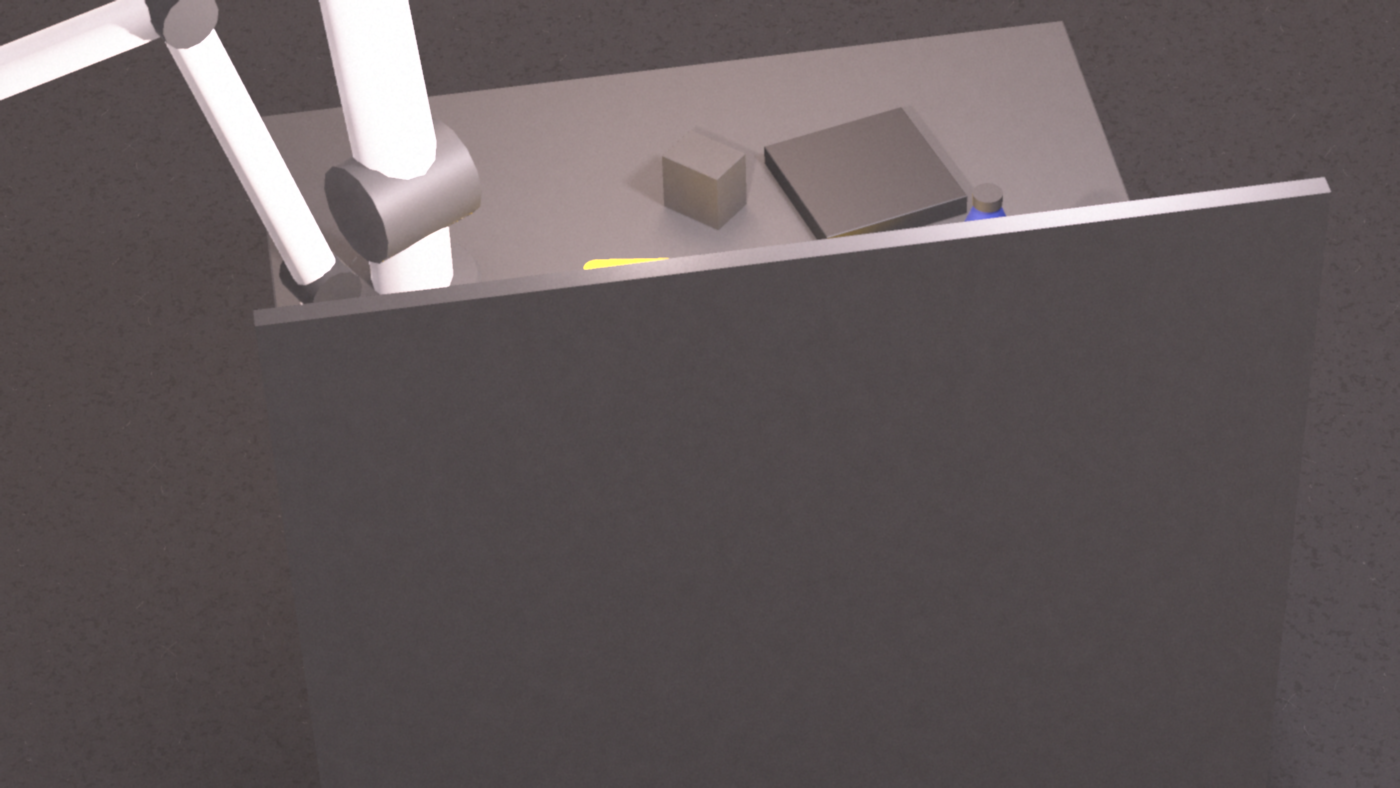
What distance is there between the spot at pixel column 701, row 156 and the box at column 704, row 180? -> Between the spot at pixel column 701, row 156 and the box at column 704, row 180, the distance is 0.1 feet.
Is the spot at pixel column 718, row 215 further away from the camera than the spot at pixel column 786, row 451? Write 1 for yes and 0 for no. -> 1
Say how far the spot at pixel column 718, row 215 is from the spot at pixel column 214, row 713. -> Measured point to point, the spot at pixel column 718, row 215 and the spot at pixel column 214, row 713 are 2.9 feet apart.
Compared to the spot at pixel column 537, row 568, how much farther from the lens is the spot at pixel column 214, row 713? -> Behind the spot at pixel column 537, row 568, at a greater camera distance, sits the spot at pixel column 214, row 713, by 3.2 feet.
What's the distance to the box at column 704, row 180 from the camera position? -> The estimated depth of the box at column 704, row 180 from the camera is 12.9 feet.
